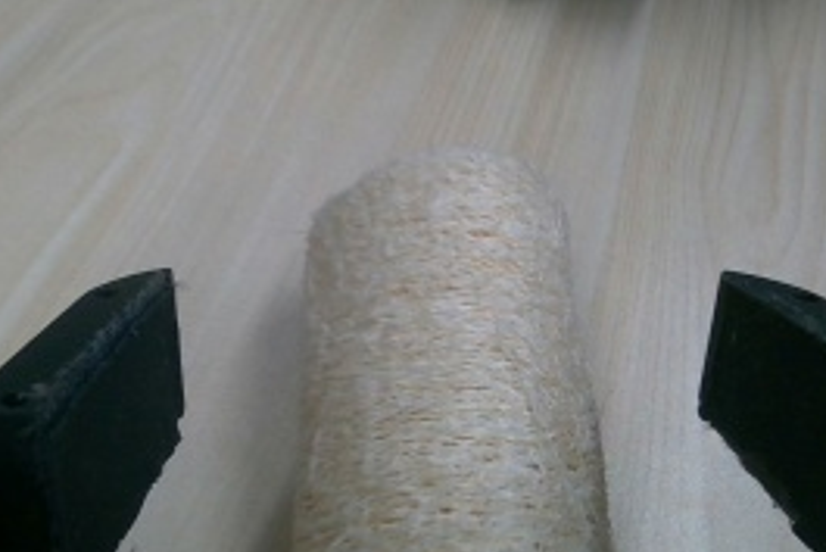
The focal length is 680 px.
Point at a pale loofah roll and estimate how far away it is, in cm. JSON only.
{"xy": [450, 537], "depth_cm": 8.2}
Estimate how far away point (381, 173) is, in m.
0.113
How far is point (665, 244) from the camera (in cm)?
16.4
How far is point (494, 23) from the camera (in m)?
0.206
